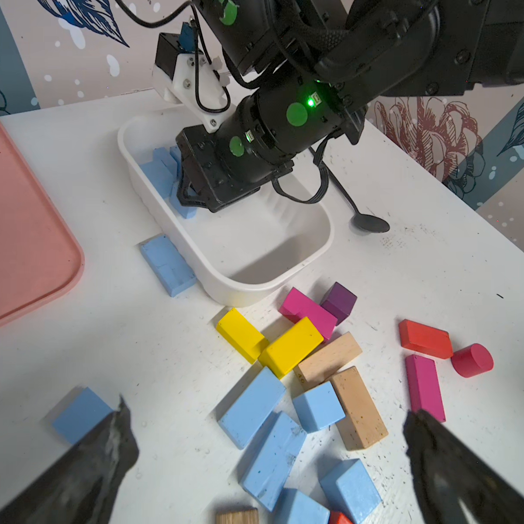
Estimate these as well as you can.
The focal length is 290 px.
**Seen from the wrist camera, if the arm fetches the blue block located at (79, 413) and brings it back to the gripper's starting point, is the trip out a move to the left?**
Yes.

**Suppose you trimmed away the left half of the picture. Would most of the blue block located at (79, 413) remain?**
No.

